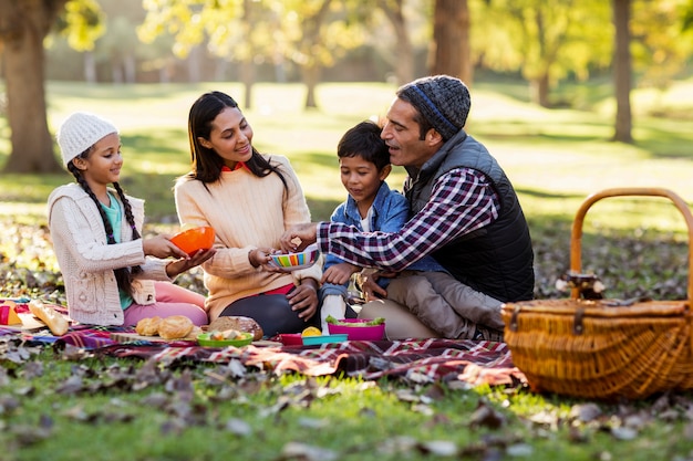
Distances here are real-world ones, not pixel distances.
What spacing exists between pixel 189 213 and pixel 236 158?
515mm

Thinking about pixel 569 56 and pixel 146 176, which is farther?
pixel 569 56

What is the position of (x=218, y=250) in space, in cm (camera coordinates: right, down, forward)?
(-87, 14, 671)

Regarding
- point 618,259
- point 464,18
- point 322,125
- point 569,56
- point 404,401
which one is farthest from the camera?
point 569,56

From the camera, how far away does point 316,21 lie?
4519 cm

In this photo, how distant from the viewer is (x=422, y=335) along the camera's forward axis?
21.8ft

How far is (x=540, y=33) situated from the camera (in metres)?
49.0

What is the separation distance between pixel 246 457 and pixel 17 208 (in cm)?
1184

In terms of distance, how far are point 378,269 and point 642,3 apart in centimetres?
3328

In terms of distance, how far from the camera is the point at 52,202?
6.63 meters

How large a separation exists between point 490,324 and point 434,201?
3.00 ft

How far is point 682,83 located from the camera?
55156mm

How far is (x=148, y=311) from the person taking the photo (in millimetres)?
6945

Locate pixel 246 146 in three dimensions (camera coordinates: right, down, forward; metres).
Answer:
(-0.68, -0.57, 6.73)

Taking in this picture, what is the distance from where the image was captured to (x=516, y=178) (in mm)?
22812

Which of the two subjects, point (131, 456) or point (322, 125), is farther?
point (322, 125)

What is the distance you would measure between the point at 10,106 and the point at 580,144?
18765 millimetres

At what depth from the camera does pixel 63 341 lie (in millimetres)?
5973

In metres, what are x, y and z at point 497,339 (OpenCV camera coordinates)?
(1.00, 0.73, 6.55)

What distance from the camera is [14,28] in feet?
64.0

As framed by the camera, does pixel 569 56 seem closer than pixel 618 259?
No

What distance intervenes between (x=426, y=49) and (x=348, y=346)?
6314 cm

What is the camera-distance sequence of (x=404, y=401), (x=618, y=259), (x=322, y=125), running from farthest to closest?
(x=322, y=125), (x=618, y=259), (x=404, y=401)
